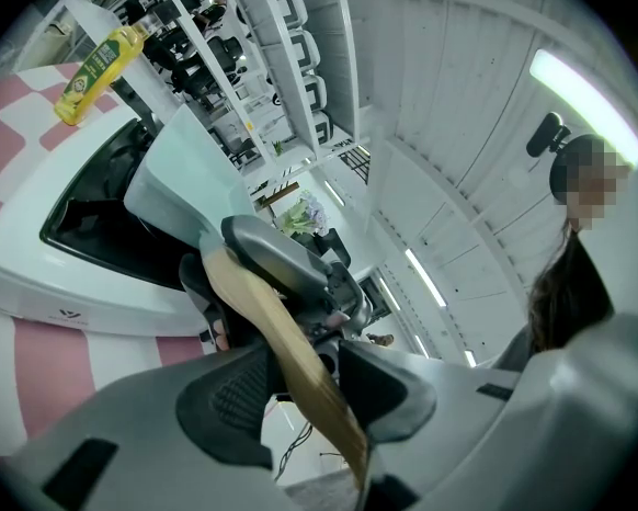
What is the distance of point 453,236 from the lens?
2116mm

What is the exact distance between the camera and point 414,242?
3185 mm

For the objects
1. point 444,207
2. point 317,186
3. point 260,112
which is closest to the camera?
point 444,207

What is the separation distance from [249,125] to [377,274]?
4946mm

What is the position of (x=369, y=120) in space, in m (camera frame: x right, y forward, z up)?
(0.682, 1.804, 1.768)

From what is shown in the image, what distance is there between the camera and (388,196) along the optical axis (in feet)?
10.666

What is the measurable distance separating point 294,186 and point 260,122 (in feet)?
6.160

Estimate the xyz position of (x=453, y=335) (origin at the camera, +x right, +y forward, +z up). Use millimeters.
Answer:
(2919, 2829, -1667)

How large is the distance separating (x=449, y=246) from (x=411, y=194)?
1048 millimetres

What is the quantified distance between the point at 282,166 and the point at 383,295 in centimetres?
464.1

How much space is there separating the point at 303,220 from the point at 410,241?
346.3 cm

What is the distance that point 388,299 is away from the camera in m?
4.843

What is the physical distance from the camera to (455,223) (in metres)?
1.965

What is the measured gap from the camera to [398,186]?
9.124 ft

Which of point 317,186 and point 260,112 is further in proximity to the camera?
point 317,186

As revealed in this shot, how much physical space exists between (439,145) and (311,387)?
251.7 cm

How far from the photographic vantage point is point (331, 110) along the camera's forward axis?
137.7 cm

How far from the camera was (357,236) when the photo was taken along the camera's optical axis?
188.17 inches

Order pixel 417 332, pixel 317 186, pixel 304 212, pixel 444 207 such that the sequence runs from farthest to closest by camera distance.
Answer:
pixel 317 186 → pixel 417 332 → pixel 444 207 → pixel 304 212

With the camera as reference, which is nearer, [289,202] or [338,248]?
[338,248]

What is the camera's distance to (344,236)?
484.0cm

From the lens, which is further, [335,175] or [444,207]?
[335,175]

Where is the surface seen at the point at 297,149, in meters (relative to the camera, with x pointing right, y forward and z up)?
(-0.208, 1.551, 1.097)
